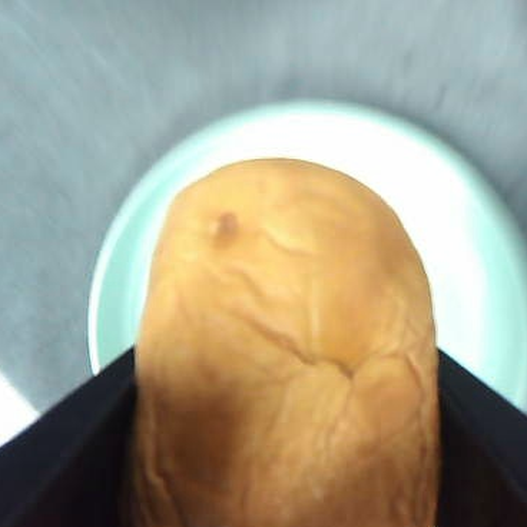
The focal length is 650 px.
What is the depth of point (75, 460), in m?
0.081
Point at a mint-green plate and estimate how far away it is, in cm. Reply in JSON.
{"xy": [464, 234], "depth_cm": 30.1}
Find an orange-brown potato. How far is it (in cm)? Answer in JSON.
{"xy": [287, 433], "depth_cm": 9.2}
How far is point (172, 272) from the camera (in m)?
0.104
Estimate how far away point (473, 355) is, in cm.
29.9
